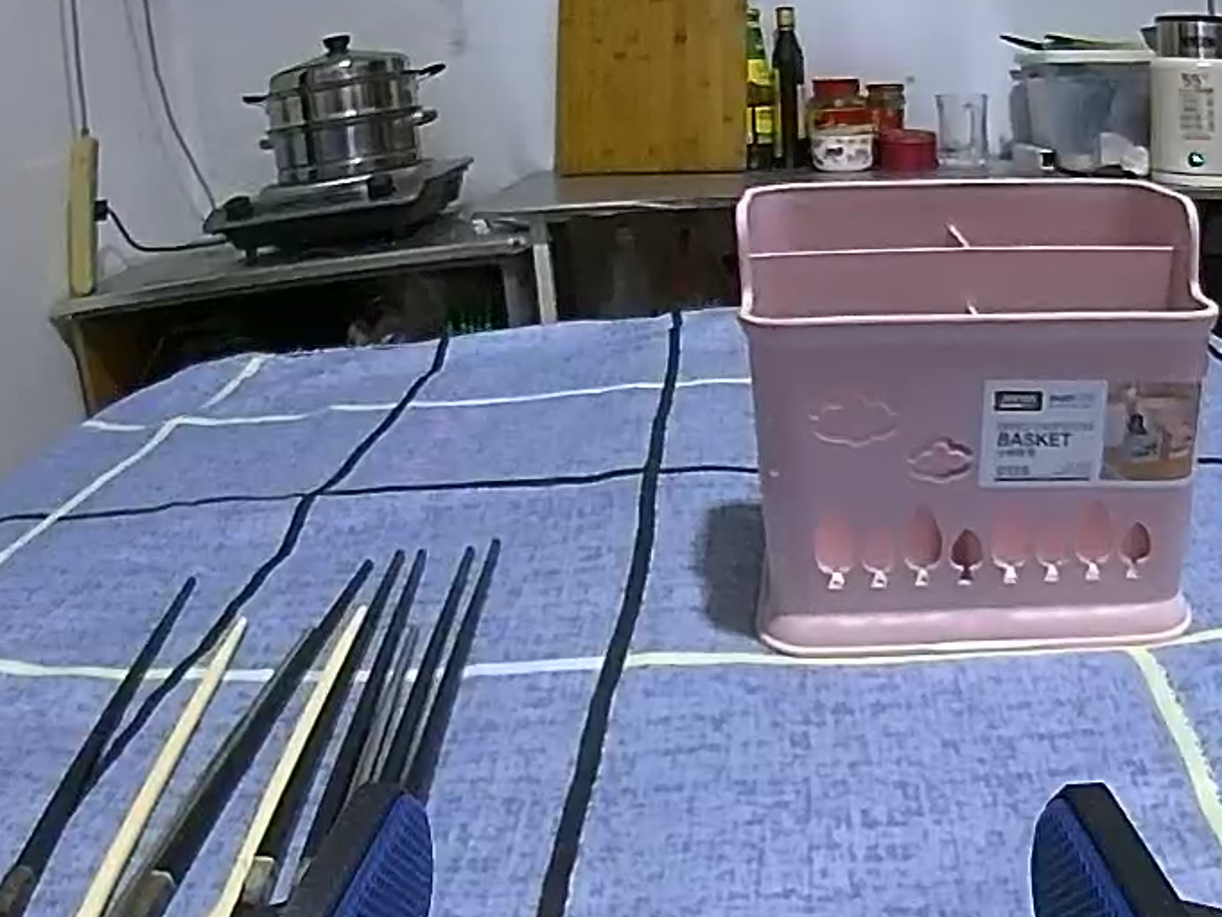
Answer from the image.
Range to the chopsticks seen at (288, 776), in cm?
30.2
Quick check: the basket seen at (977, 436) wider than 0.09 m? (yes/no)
yes
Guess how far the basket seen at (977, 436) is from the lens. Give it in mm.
324
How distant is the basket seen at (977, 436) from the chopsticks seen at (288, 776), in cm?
22.8
